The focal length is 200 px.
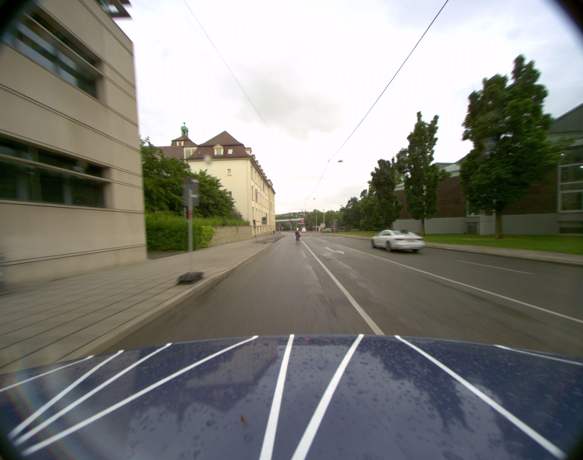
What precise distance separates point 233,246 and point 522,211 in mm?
30184

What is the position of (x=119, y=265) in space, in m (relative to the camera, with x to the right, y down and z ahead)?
(-7.36, 1.42, 8.73)

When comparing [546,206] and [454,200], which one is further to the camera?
[454,200]

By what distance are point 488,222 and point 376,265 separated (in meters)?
23.1

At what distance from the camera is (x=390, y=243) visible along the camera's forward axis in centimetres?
1322

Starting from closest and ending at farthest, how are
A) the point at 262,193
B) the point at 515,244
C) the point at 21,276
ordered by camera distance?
the point at 21,276
the point at 515,244
the point at 262,193

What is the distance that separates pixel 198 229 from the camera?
16.8m

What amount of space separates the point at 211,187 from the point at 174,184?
563 centimetres

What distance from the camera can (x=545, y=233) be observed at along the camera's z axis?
66.8 ft

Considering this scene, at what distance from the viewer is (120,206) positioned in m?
8.84

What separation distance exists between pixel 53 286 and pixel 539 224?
3527cm

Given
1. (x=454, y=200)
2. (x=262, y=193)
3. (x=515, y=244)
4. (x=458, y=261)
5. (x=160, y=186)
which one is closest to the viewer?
(x=458, y=261)

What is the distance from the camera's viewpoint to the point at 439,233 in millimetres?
32347

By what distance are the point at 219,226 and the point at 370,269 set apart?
60.1 ft

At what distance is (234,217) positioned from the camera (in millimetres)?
37596

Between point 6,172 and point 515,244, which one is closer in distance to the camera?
point 6,172

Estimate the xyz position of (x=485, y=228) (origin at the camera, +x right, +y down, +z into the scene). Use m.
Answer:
(22.04, -0.46, 23.37)

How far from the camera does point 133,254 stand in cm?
947

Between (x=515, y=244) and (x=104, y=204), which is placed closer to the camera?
(x=104, y=204)

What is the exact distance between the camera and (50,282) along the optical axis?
20.5ft

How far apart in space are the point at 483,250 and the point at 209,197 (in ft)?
90.4

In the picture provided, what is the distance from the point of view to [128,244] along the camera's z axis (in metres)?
9.26

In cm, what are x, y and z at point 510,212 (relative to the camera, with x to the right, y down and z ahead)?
(2337, -211, 2195)
